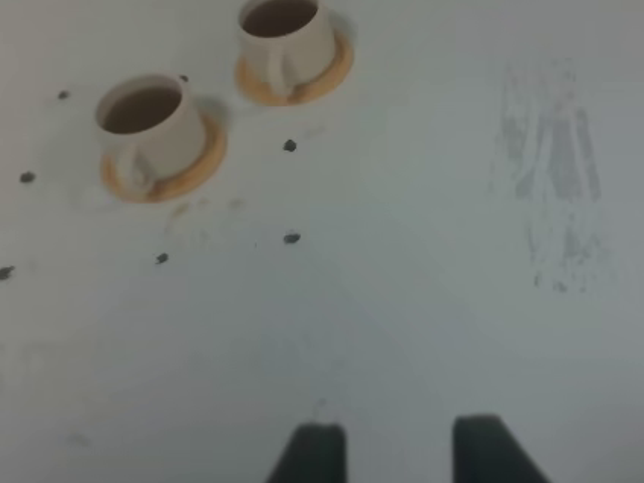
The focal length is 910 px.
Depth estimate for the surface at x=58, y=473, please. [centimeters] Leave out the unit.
42.5
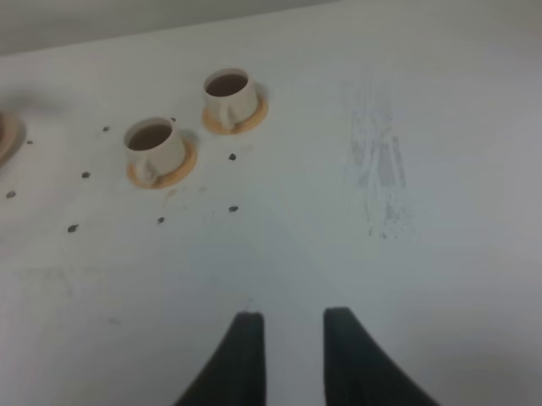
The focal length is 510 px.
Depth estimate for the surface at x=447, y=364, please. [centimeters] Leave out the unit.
35.6
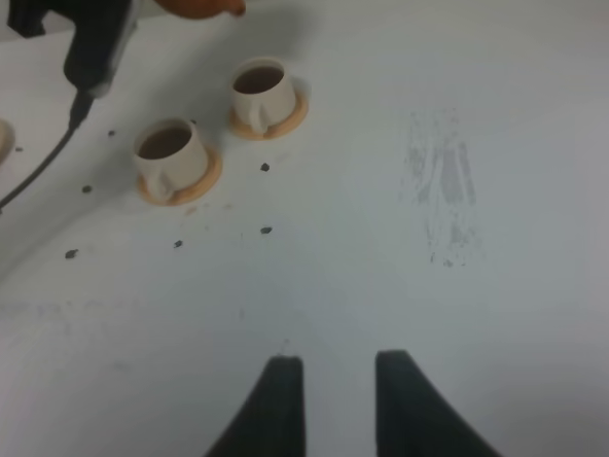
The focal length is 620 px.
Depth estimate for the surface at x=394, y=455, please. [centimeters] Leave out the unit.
9.9
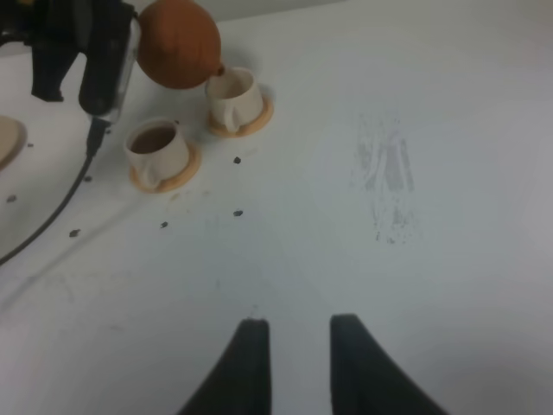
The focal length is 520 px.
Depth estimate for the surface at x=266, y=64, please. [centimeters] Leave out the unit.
63.3
